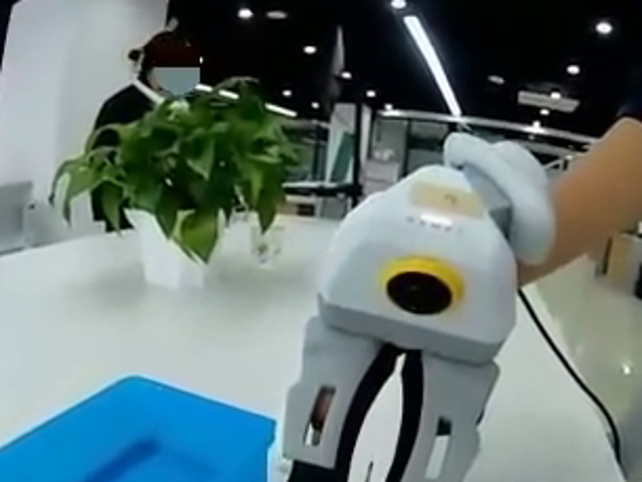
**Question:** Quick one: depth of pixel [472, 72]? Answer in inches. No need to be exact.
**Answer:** 205 in.

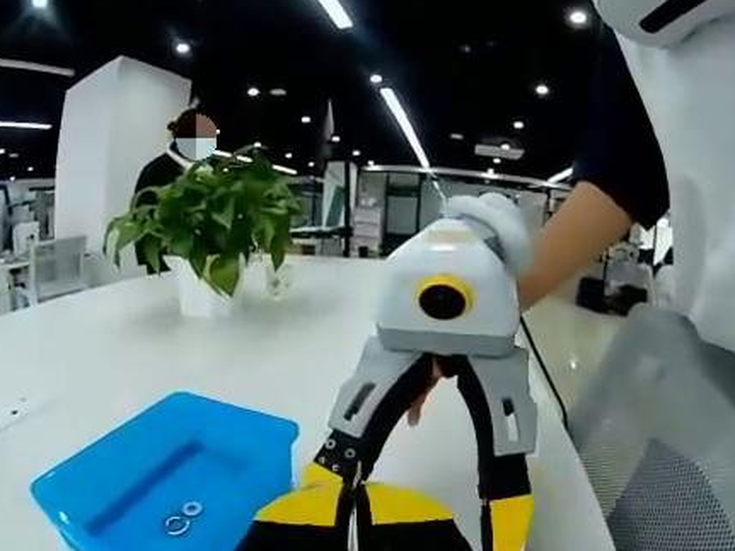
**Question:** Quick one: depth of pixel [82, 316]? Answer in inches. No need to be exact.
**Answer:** 24 in.

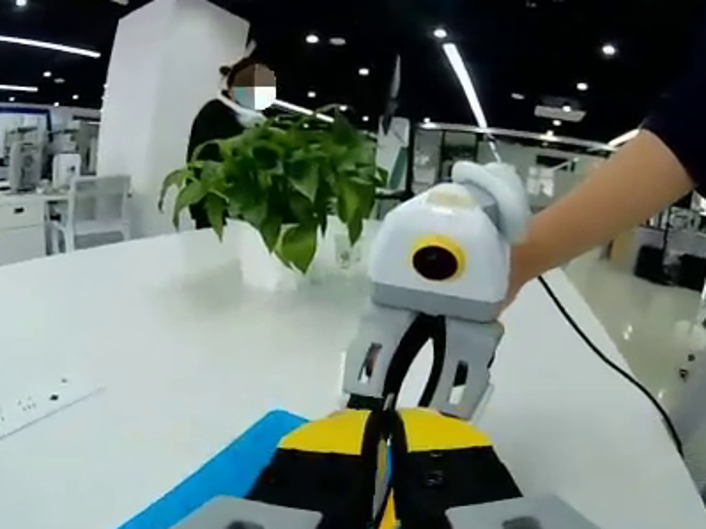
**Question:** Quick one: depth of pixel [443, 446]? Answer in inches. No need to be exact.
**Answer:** 3 in.

